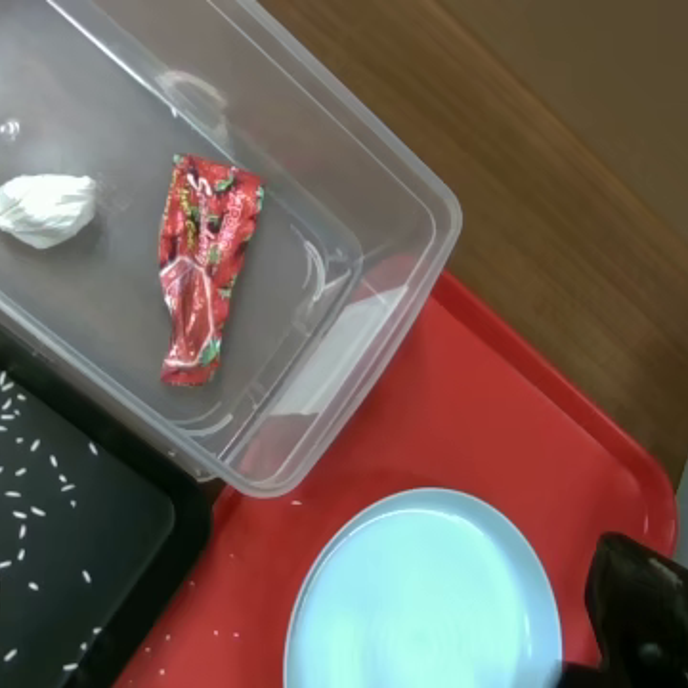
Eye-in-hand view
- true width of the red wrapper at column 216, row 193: 4 centimeters
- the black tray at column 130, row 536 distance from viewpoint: 32 centimeters
